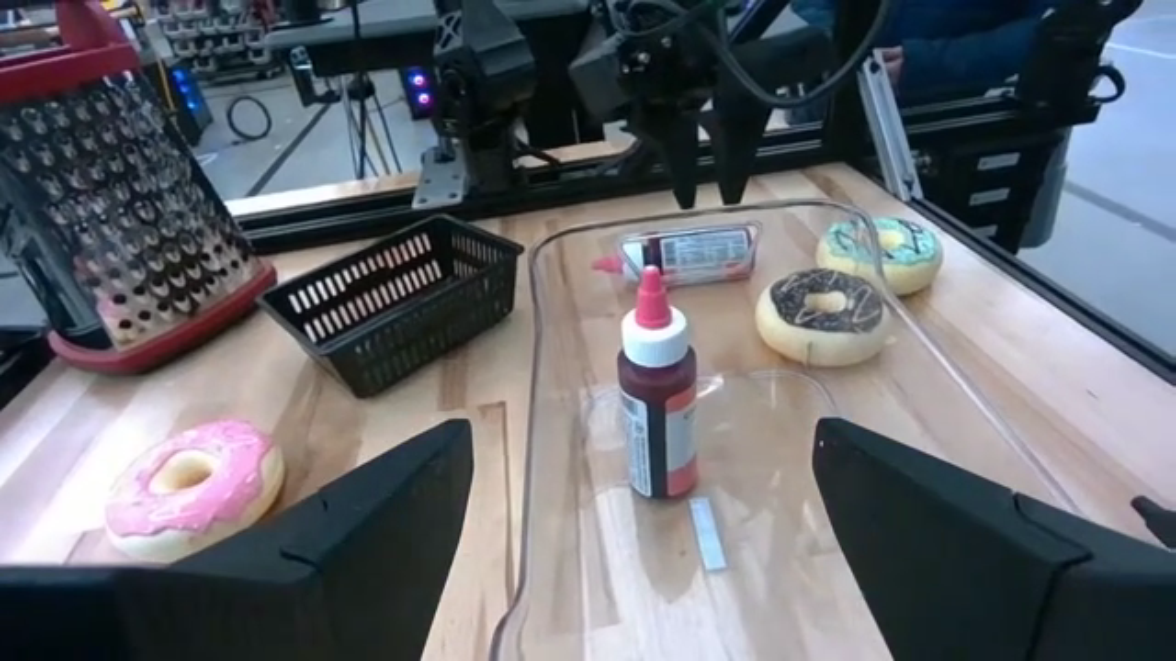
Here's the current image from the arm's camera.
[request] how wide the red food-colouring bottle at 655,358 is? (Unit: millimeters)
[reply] It's about 32 mm across.
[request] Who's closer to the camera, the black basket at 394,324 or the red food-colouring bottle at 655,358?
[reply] The red food-colouring bottle is closer.
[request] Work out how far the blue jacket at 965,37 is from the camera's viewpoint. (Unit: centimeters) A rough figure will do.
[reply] Depth: 106 cm.
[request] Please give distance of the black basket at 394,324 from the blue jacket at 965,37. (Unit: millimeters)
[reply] About 1178 mm.
